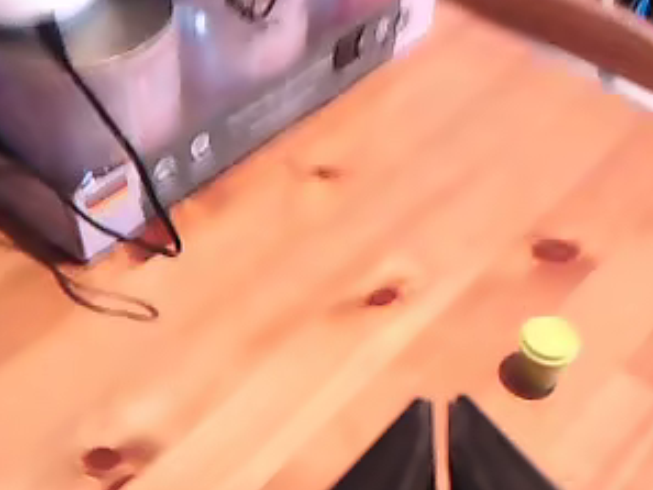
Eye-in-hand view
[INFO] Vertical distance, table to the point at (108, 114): 9.0 cm
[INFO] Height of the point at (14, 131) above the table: 6.6 cm
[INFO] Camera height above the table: 42.6 cm
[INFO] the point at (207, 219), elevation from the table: 0.0 cm
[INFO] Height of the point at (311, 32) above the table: 6.2 cm
